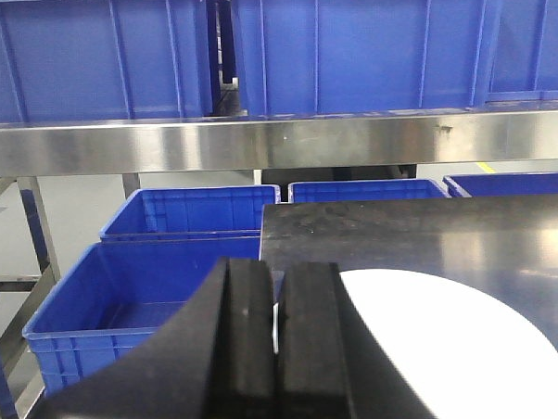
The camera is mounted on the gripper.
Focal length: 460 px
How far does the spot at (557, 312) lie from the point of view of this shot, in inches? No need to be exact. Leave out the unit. 14
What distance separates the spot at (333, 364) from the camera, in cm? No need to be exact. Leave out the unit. 8
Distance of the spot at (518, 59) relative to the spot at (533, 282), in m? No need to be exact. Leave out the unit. 0.42
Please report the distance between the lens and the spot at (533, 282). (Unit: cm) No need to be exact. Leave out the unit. 39
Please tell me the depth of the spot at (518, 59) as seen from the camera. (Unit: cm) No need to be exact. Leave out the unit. 67
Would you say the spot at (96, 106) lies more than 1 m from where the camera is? No.
